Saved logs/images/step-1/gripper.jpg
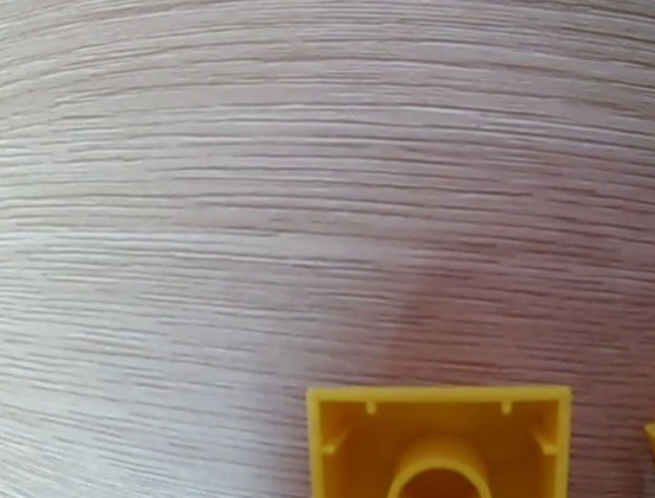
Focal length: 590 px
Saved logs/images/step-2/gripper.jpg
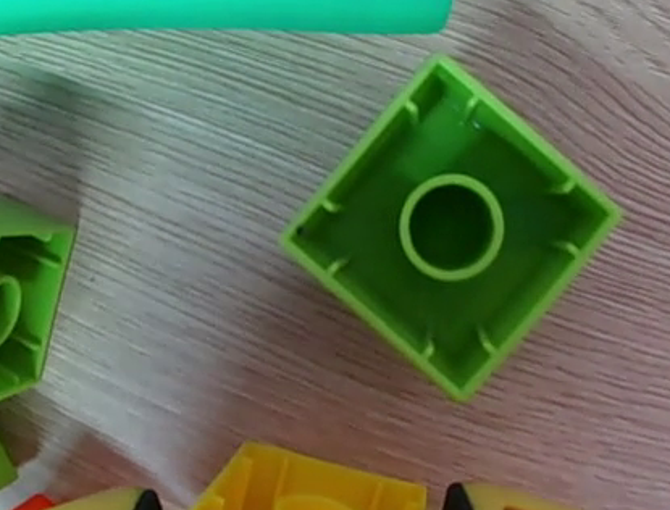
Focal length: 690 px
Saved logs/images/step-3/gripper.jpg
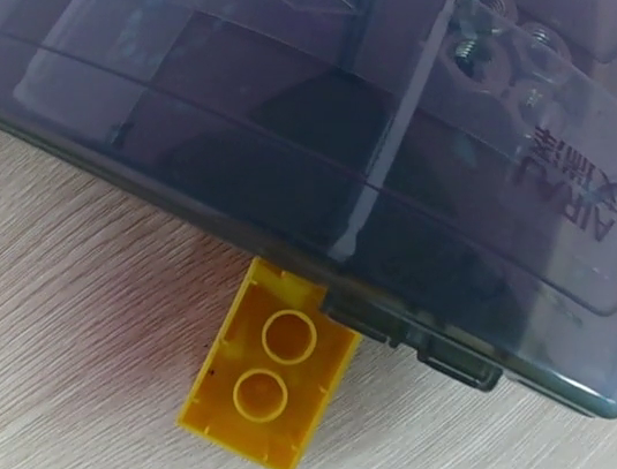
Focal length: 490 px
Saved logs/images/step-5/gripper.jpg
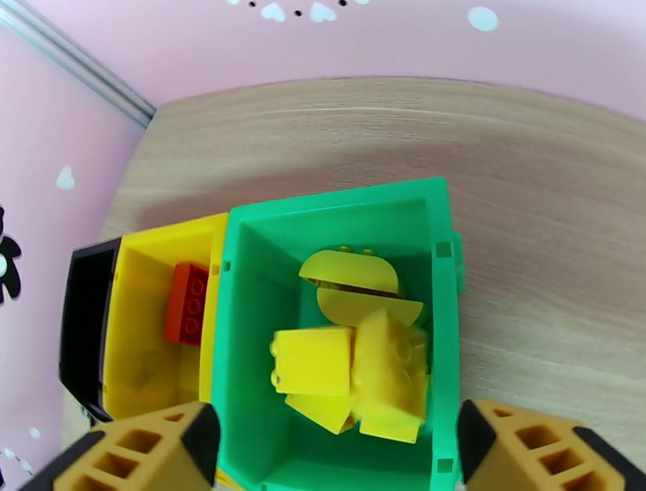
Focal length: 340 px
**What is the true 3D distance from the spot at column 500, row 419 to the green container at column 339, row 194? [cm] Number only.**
12.4

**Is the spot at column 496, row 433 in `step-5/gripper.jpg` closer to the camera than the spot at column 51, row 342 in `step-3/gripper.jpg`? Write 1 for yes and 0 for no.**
1

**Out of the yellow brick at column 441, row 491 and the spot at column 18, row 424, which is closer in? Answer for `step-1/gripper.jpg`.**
yellow brick at column 441, row 491

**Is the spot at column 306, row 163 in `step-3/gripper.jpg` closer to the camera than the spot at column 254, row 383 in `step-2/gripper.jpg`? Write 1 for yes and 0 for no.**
1

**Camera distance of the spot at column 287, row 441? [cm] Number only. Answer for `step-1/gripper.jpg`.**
9.3

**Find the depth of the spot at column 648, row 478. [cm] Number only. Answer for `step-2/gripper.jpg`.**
10.4

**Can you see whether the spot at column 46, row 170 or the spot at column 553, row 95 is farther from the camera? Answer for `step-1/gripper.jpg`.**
spot at column 46, row 170

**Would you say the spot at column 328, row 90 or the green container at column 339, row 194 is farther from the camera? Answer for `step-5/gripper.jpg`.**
spot at column 328, row 90

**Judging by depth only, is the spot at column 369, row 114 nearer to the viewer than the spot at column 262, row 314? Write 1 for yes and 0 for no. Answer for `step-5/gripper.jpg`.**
0

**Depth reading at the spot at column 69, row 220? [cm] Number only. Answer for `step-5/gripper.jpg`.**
39.9

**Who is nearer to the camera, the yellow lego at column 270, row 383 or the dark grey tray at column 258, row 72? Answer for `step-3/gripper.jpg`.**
dark grey tray

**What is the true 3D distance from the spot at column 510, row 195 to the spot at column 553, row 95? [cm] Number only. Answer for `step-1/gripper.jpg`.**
1.8

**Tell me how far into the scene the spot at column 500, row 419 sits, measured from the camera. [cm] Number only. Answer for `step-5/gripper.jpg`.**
7.2

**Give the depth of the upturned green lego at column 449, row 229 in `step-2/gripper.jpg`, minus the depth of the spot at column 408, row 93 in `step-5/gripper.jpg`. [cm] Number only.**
-17.2

